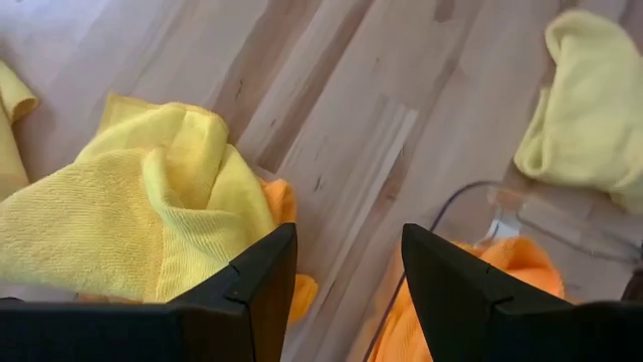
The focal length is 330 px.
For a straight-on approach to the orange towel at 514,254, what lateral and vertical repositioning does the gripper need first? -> 11.6 centimeters right; 6.2 centimeters down.
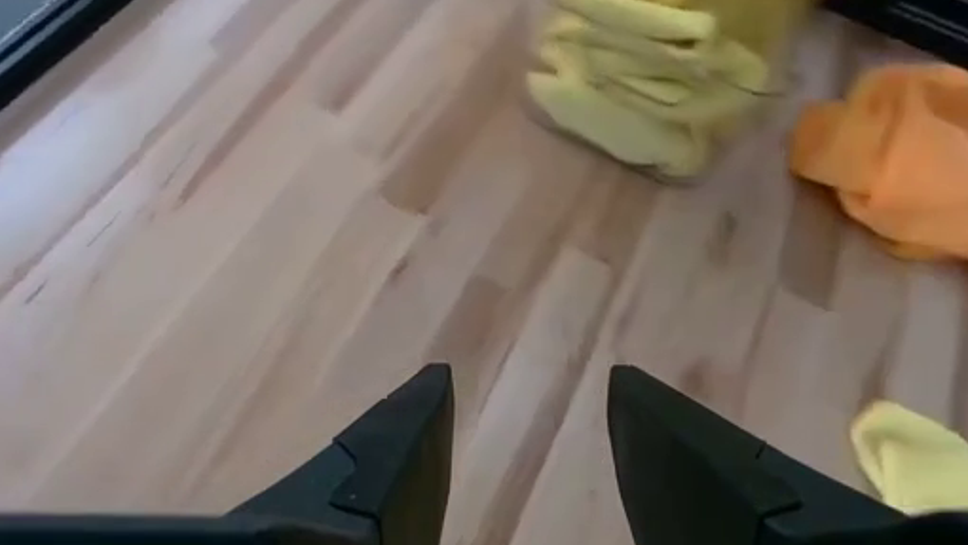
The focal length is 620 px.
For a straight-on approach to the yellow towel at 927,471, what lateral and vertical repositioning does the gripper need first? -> 24.3 centimeters right; 16.1 centimeters down.
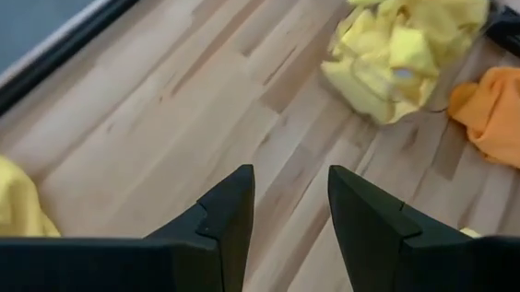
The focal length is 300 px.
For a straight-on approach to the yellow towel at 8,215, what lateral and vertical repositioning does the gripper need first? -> 28.3 centimeters left; 13.6 centimeters down.
